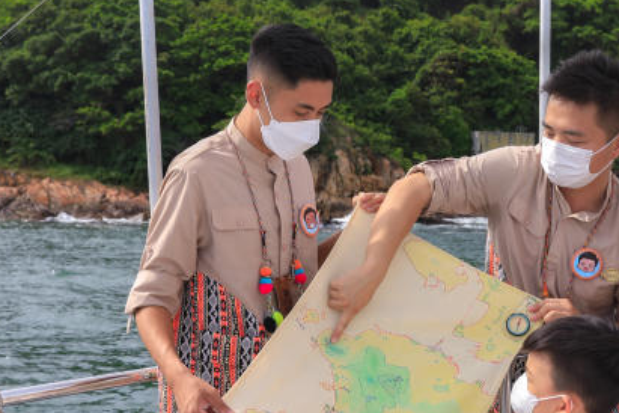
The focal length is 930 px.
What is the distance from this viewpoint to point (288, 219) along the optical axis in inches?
82.3

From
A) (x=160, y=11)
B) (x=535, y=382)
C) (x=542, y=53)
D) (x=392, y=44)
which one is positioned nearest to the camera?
(x=535, y=382)

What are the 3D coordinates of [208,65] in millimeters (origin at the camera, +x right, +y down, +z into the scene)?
(-3981, -5633, 38919)

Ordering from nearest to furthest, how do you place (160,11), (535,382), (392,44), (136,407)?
(535,382) < (136,407) < (160,11) < (392,44)

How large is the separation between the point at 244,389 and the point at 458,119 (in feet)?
144

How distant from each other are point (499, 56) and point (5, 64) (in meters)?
23.0

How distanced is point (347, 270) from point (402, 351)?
0.23 meters

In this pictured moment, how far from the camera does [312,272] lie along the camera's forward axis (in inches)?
84.2

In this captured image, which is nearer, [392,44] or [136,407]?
[136,407]

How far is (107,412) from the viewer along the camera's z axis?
1369 centimetres

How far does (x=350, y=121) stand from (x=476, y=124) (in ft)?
27.4

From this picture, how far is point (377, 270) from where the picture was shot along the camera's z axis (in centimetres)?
205

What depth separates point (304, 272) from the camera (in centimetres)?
211

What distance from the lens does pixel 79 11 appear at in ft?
99.4

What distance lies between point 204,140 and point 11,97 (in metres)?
38.6

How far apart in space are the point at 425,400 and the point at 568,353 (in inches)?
15.2

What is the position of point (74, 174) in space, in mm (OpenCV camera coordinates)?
(-9459, -1245, 39477)

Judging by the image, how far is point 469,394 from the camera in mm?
2062

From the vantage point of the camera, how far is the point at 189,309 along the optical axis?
6.60 ft

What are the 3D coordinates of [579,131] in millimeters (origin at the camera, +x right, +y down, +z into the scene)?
(599, -166, 2031)

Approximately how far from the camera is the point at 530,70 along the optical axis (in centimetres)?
4795

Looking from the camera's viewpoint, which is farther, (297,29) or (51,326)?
(51,326)

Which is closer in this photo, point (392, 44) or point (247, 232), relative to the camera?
point (247, 232)
